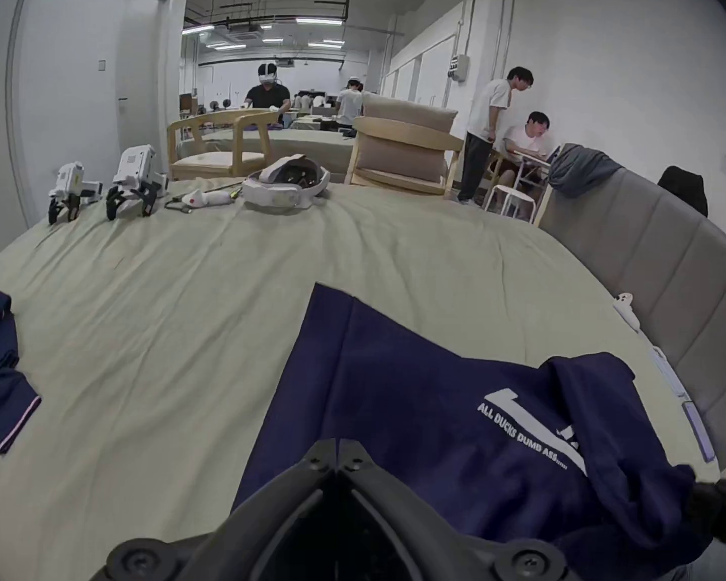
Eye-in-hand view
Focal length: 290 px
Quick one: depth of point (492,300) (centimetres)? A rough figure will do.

48 centimetres.

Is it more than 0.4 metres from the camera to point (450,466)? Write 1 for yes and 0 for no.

0

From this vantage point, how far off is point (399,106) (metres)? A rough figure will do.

Roughly 1.09 metres from the viewpoint.

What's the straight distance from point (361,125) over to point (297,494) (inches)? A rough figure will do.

Straight line: 57 inches.

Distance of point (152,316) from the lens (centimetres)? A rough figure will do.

Around 31 centimetres.

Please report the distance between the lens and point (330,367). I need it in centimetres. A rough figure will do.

It's 26 centimetres away.

